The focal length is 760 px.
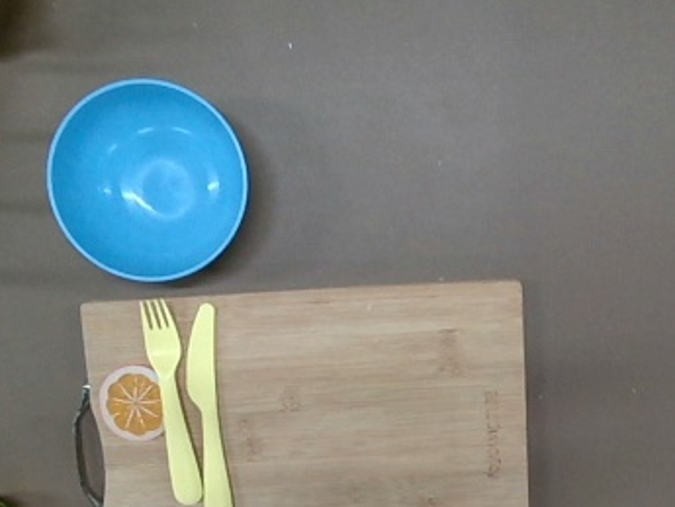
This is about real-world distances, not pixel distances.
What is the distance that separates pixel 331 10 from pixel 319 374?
0.878 feet

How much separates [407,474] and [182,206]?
0.860 feet

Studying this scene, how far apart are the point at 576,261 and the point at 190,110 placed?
30.2 centimetres

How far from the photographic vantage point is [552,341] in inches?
22.47

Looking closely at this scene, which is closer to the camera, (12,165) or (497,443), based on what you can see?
(497,443)

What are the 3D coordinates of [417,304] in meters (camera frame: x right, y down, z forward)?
(0.061, 0.038, 0.564)

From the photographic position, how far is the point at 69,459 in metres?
0.599

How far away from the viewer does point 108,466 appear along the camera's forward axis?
58.2 centimetres

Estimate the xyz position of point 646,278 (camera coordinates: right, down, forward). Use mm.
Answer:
(238, 19, 565)

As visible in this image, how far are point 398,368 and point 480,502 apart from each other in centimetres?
12.3

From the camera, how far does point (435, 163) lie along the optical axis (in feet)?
1.887

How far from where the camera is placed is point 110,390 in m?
0.579

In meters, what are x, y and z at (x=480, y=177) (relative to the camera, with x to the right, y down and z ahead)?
(0.108, -0.057, 0.573)

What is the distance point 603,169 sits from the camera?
22.30 inches

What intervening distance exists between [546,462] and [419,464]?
102 millimetres

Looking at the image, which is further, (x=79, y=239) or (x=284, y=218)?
(x=284, y=218)

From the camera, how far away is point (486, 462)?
562 mm

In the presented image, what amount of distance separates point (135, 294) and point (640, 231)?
0.387 meters

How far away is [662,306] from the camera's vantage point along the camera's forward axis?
564 mm

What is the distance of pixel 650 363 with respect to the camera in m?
0.566
